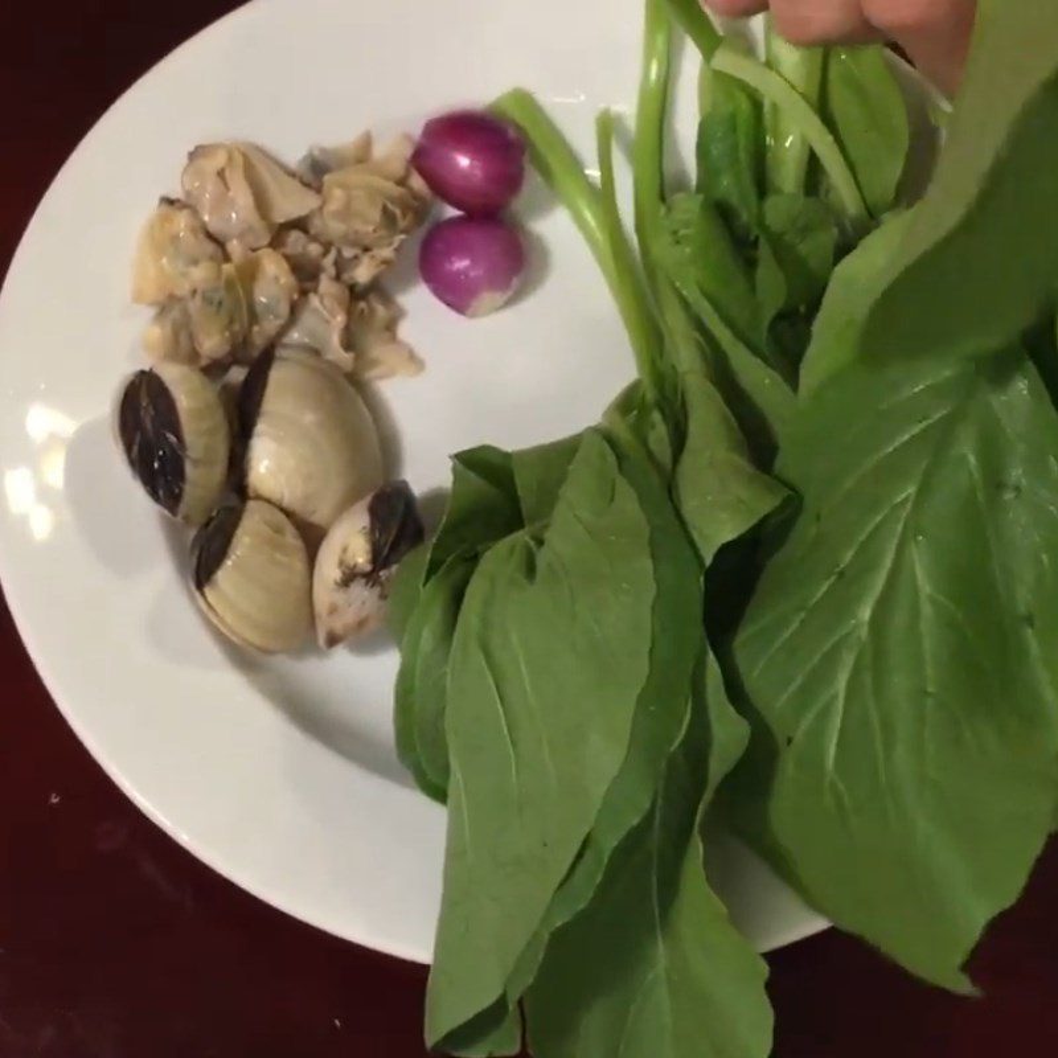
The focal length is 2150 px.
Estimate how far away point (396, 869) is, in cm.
59.6
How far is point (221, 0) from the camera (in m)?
0.69
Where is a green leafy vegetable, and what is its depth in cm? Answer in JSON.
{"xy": [538, 722], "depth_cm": 53.1}
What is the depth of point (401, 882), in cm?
59.5
